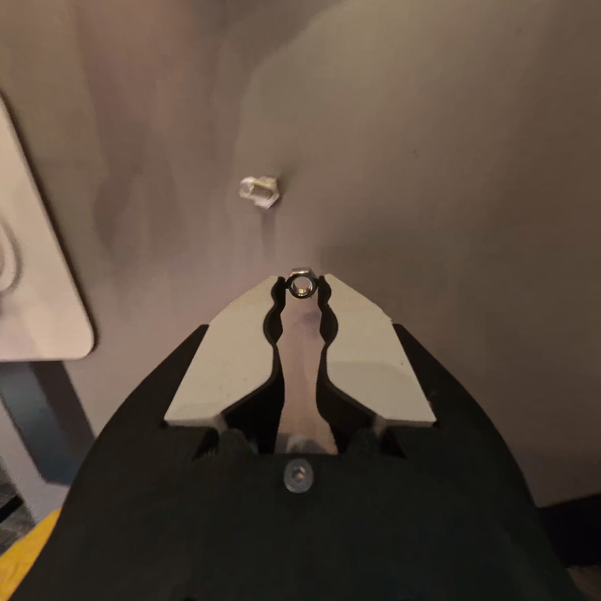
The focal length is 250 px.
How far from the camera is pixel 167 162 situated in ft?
0.564

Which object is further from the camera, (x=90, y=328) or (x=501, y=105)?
(x=90, y=328)

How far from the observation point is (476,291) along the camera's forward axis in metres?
0.157

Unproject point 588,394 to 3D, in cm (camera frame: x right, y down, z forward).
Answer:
(18.5, 6.1, 16.2)

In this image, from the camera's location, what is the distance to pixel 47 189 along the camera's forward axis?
197mm

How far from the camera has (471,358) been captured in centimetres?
17.0

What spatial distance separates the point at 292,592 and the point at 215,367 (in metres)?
0.052

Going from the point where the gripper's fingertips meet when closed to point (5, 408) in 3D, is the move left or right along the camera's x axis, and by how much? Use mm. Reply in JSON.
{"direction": "left", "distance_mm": 349}

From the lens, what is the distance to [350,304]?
0.341 feet

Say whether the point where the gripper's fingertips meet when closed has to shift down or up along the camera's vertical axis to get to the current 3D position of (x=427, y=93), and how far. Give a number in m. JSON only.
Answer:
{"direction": "up", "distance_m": 0.099}

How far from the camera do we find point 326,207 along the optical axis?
0.160m

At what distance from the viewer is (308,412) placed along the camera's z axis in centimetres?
21.1

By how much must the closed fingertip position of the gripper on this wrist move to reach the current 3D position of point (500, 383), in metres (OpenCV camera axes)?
(0.136, 0.067, 0.029)

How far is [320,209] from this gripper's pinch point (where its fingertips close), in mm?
53

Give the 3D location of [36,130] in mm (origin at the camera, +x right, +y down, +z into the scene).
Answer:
(-192, -124, 184)

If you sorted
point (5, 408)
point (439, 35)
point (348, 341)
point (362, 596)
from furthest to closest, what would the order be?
point (5, 408), point (439, 35), point (348, 341), point (362, 596)

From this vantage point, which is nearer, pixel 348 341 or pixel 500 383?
pixel 348 341

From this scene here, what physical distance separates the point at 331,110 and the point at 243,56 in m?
0.059

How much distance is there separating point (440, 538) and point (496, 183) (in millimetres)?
166

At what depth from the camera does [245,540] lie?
0.041m

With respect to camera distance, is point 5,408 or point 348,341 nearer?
point 348,341

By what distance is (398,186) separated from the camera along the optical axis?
14.9cm

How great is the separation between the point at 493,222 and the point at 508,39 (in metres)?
0.084

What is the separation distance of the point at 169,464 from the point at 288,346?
0.470ft

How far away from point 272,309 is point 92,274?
0.659 ft

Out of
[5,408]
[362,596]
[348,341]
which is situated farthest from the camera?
[5,408]

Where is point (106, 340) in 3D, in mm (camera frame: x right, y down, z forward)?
(-178, 37, 232)
